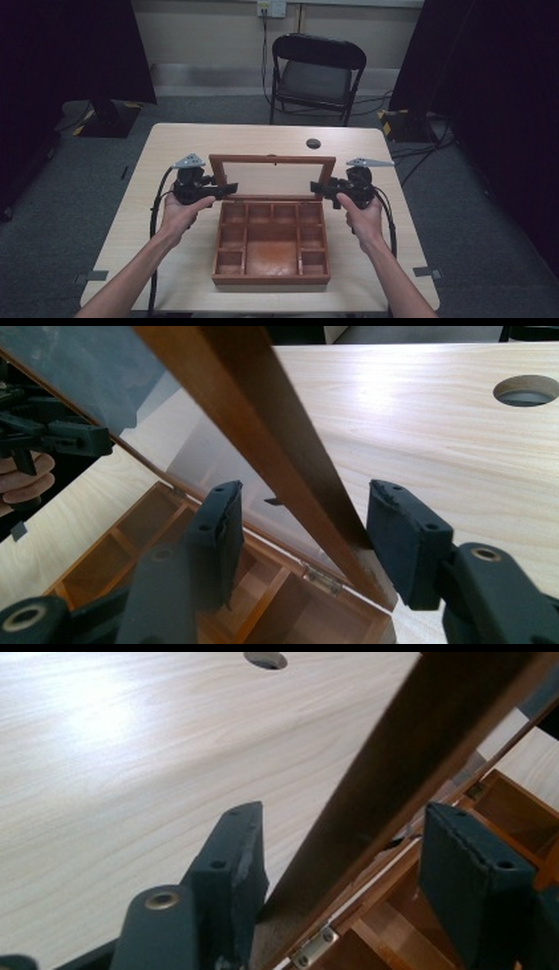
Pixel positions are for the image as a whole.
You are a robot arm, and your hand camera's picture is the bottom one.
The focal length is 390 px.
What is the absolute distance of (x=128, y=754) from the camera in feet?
0.957

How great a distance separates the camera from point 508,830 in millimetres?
293

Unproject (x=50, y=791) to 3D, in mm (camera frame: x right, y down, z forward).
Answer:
(-146, -12, 255)

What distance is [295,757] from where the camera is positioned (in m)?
0.330

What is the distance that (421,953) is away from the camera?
0.230m

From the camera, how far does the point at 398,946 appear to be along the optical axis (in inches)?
9.09

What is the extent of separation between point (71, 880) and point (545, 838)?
1.045ft

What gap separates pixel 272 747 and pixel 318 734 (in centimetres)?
5.3

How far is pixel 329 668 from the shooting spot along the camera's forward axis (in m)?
0.452

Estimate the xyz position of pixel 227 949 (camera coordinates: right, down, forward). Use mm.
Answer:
(-11, 29, 81)

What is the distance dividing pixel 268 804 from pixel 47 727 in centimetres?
17.2

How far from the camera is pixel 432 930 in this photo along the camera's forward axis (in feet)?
0.774

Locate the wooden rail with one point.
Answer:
(425, 747)

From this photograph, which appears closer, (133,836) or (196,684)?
(133,836)

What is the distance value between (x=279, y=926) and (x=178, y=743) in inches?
9.89

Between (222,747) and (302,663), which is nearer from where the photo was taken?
(222,747)

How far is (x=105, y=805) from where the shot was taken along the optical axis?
257 millimetres

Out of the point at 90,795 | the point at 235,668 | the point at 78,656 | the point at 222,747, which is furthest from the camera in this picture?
the point at 235,668
